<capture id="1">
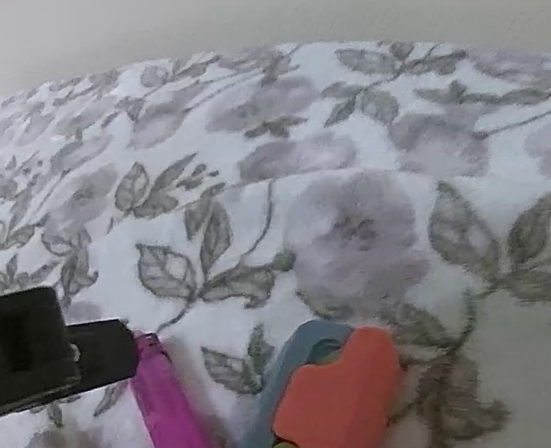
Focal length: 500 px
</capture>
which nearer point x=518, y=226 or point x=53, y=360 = point x=53, y=360
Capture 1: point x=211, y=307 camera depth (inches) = 8.3
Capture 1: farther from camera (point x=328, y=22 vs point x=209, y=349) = point x=328, y=22
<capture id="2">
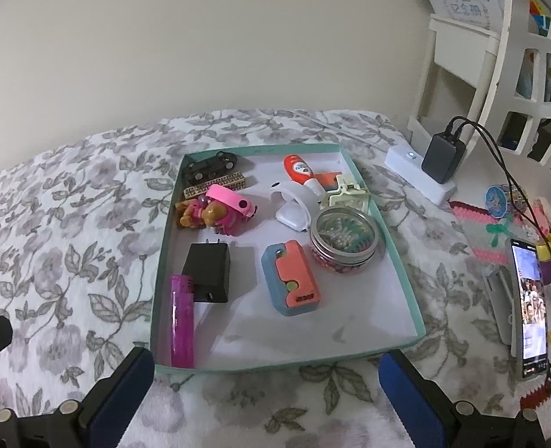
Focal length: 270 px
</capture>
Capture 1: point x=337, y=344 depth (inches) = 6.1
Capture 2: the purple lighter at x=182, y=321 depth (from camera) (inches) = 7.8
